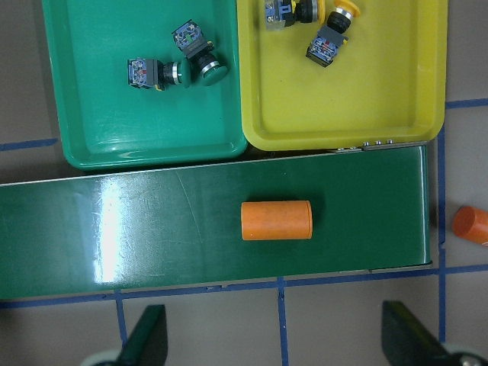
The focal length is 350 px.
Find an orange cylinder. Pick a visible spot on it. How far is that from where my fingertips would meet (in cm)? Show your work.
Where the fingertips would meet: at (271, 310), depth ≈ 16.0 cm
Orange cylinder: at (278, 220), depth ≈ 41.1 cm
Forward = object depth − fingertip depth = 41.1 − 16.0 = 25.1 cm
Right of the fingertips ≈ 2.7 cm
Down from the fingertips ≈ -1.4 cm
Total distance = √(forward² + right² + down²) = √(25.1² + 2.7² + (-1.4)²) = 25.3 cm
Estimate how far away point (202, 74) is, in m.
0.464
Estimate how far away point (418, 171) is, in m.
0.430
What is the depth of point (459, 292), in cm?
52.3
